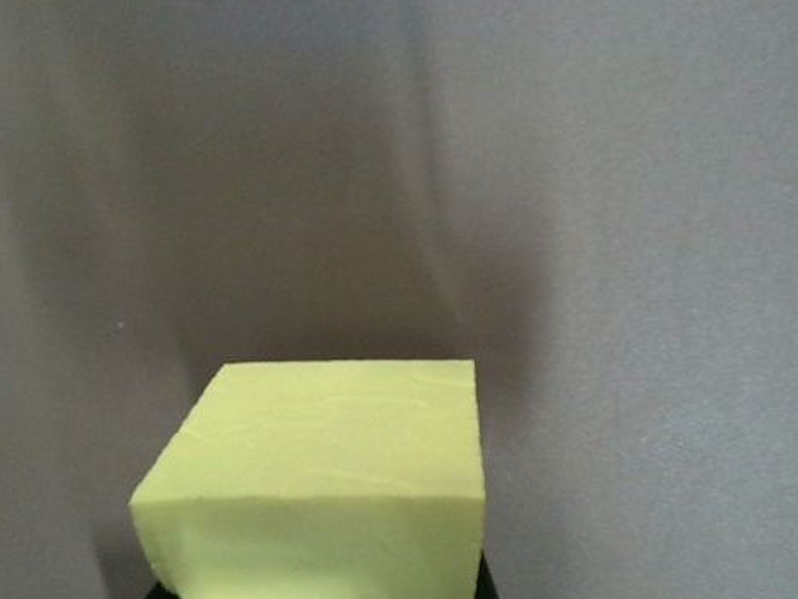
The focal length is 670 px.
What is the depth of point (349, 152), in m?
0.17
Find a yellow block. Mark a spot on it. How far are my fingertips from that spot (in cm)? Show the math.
Where the fingertips would meet: at (333, 598), depth ≈ 16.4 cm
Yellow block: at (310, 510), depth ≈ 11.8 cm
Ahead = object depth - fingertip depth = 11.8 - 16.4 = -4.6 cm
Right of the fingertips ≈ -0.1 cm
Down from the fingertips ≈ -3.3 cm
Total distance = √(ahead² + right² + down²) = √((-4.6)² + (-0.1)² + (-3.3)²) = 5.7 cm
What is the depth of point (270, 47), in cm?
16.3
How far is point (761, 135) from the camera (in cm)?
14.9
